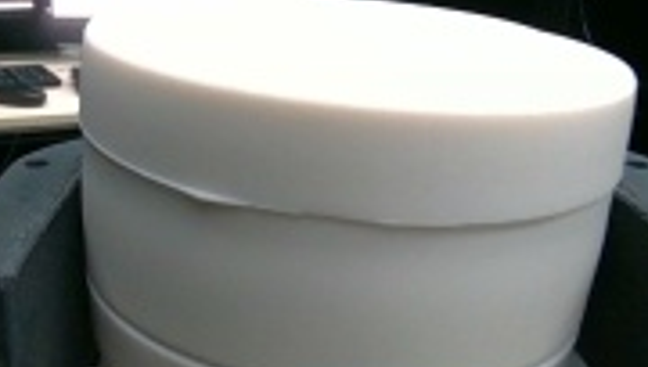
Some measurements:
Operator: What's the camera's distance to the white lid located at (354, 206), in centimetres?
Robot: Somewhere near 6.0 centimeters.
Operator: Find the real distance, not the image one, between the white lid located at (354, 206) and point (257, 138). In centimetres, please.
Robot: 0.9 centimeters or so.
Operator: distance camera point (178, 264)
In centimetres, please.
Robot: It's about 6.6 centimeters away.
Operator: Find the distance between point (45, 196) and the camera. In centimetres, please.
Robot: Somewhere near 8.2 centimeters.
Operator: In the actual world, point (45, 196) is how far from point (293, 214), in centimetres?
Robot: 3.5 centimeters or so.
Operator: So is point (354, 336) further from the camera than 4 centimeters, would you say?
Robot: Yes
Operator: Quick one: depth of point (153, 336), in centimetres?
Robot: 7.0 centimeters.
